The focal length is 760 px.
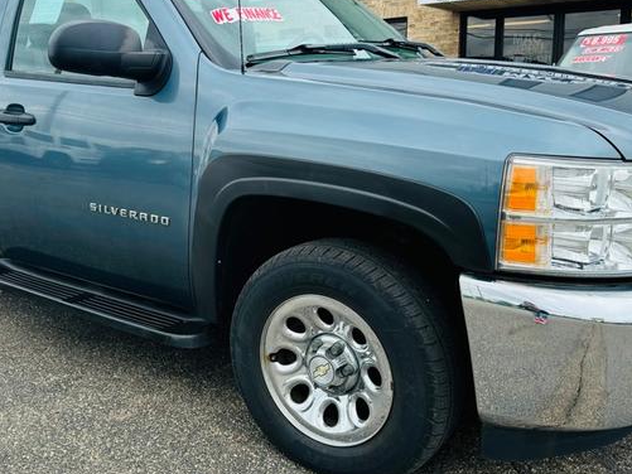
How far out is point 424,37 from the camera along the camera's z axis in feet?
46.2

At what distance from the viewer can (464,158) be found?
215cm

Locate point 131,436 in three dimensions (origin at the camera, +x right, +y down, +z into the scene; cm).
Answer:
(-69, 75, 284)

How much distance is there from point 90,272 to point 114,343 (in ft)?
2.17

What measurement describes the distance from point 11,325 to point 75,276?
90 cm

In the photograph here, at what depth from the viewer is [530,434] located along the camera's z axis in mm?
2273

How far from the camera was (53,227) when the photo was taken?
10.5 ft

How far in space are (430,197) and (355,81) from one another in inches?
22.0

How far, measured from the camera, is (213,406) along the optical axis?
10.3ft

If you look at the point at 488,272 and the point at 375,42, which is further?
the point at 375,42

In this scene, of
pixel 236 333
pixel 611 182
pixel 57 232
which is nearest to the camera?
pixel 611 182

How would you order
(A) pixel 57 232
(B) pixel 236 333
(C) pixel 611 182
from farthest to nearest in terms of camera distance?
(A) pixel 57 232 → (B) pixel 236 333 → (C) pixel 611 182

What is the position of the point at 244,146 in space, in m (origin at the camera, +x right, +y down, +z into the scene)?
(-0.24, -0.30, 2.52)

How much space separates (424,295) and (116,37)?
1.40m

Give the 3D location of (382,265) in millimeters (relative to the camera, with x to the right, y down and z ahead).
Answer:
(203, 86, 2368)

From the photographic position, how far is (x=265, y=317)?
102 inches

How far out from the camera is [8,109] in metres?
3.22

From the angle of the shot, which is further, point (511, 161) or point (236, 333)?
point (236, 333)

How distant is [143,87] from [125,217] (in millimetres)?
506

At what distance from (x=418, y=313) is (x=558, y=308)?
0.40 meters

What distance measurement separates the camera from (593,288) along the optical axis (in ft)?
6.96

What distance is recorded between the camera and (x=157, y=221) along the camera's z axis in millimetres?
2816

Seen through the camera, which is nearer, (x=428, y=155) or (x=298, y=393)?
(x=428, y=155)
